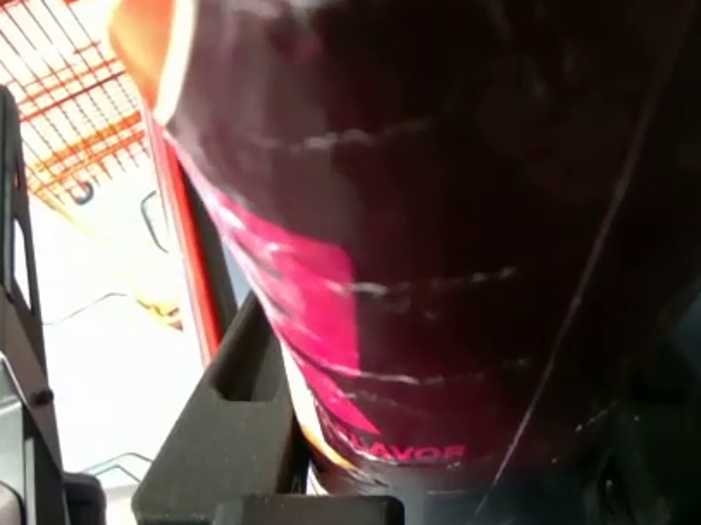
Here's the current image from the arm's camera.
What distance separates pixel <21, 376> from the camera (millimetres)? Tell me briefly. Answer: Close to 351 millimeters.
Find the real distance, not the image one, between pixel <11, 265> and pixel <23, 276>. (Unit: millimetres) Tell me briefly. Answer: That's roughly 17 millimeters.
which is nearer, pixel <202, 305> or pixel <18, 248>
Tell me briefly. Answer: Should be pixel <202, 305>.
In this image, which is closer: pixel <179, 231> or pixel <11, 265>? Tell me briefly. Answer: Pixel <179, 231> is nearer.
So how far away from us is pixel <23, 276> in this picture (millimetres)? Tell me briefly. Answer: It's 393 millimeters away.
